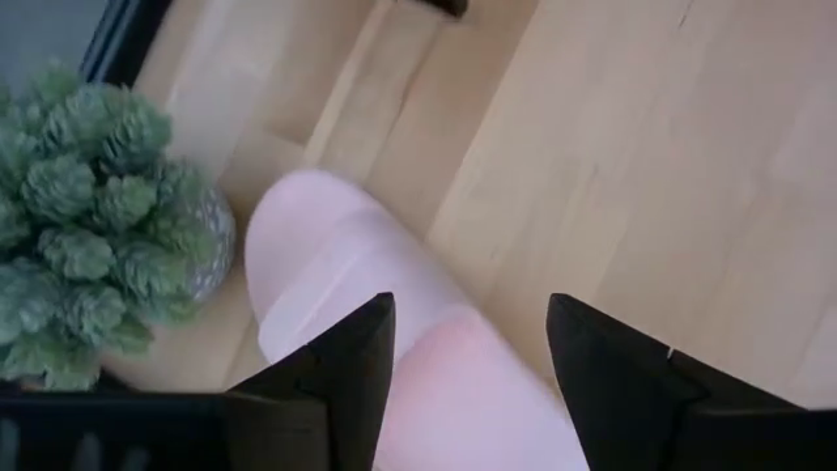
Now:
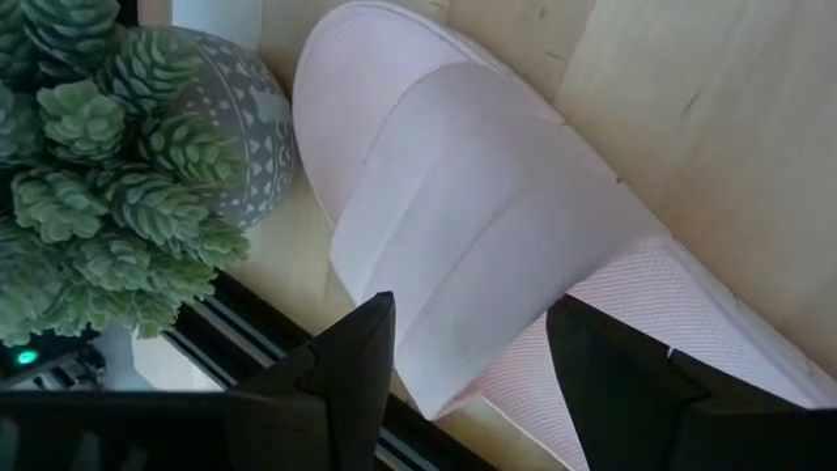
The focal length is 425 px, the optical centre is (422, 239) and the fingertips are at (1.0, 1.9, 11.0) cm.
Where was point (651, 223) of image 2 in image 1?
[474, 305]
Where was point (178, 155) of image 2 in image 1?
[177, 235]
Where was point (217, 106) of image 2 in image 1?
[194, 214]
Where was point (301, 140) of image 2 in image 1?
[247, 251]
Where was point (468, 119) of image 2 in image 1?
[377, 240]
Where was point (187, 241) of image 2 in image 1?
[164, 298]
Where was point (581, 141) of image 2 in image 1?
[438, 264]
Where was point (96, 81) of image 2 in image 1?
[145, 178]
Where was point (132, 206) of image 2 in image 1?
[137, 262]
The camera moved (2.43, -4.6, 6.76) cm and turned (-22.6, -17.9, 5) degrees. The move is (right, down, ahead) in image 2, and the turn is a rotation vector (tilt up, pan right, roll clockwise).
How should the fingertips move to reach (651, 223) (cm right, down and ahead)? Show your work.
Match in image 1: (474, 305)
Lens distortion: small
Without the rotation = (474, 305) rotated by (22.6, 17.9, -5) degrees = (622, 120)
Shift in y = 120 - 223 = -103 px
Pixels from centre = 120 - 239 = -119 px
Depth = (focal length * move down - pixels from centre * move ahead) / shift = (425 * (-4.6) - (-119) * 6.76) / (-103) = (-1955 - (-804.44)) / (-103) = -1150.56 / (-103) = 11.2 cm
Right of the camera = (x - centre x) * depth / focal length = (651 - 422) * 11.2 / 425 = 6.0 cm
Down from the camera = (y - centre y) * depth / focal length = (223 - 239) * 11.2 / 425 = -0.4 cm
Offset = (right, down, depth) - fingertips = (6.0, -0.4, 11.2) - (1.0, 1.9, 11.0) = (5.0, -2.3, 0.2) cm
Between the fingers? no
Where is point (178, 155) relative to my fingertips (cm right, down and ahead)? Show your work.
Match in image 1: (177, 235)
Lens distortion: small
Without the rotation = (177, 235) rotated by (22.6, 17.9, -5) degrees = (315, 83)
Shift in x = 315 - 178 = 137 px
Pixels from centre = 315 - 422 = -107 px
Depth = (focal length * move right - pixels from centre * move ahead) / shift = (425 * 2.43 - (-107) * 6.76) / 137 = (1032.75 - (-723.32)) / 137 = 1756.07 / 137 = 12.8 cm
Right of the camera = (x - centre x) * depth / focal length = (178 - 422) * 12.8 / 425 = -7.3 cm
Down from the camera = (y - centre y) * depth / focal length = (155 - 239) * 12.8 / 425 = -2.5 cm
Offset = (right, down, depth) - fingertips = (-7.3, -2.5, 12.8) - (1.0, 1.9, 11.0) = (-8.3, -4.4, 1.8) cm
Between the fingers? no
